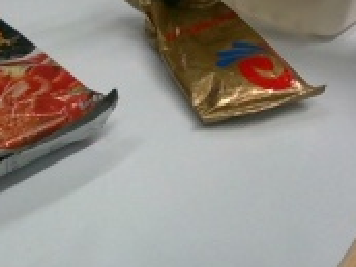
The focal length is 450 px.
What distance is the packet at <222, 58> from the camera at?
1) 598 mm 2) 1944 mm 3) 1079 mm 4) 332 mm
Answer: 4) 332 mm
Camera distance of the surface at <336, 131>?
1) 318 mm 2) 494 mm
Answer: 1) 318 mm
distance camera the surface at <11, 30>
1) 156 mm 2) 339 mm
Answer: 2) 339 mm
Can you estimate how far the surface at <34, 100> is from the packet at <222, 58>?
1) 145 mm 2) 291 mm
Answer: 1) 145 mm
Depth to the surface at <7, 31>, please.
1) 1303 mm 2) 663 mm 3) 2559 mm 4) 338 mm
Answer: 4) 338 mm
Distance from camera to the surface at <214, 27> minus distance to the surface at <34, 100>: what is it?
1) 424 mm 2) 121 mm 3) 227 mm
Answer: 2) 121 mm
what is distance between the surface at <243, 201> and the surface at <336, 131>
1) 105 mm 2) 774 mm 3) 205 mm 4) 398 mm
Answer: 1) 105 mm
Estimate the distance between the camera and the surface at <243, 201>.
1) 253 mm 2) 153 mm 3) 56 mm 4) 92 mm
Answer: 1) 253 mm
